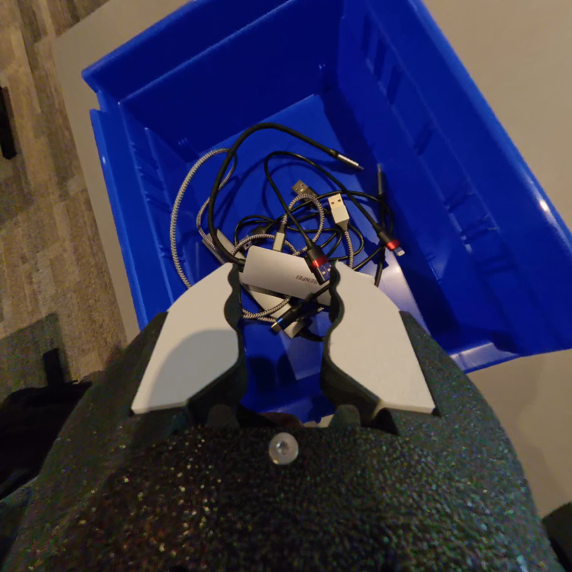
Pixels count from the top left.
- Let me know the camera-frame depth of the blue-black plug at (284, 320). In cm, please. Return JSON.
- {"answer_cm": 20.2}
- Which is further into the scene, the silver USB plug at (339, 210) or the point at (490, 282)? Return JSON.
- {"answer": "silver USB plug at (339, 210)"}
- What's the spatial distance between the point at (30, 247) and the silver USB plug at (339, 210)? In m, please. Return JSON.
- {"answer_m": 1.922}
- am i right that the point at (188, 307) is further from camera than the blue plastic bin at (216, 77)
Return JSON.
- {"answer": false}
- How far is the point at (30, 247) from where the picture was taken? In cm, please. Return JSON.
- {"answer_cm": 138.2}
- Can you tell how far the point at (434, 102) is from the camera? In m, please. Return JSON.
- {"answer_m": 0.140}
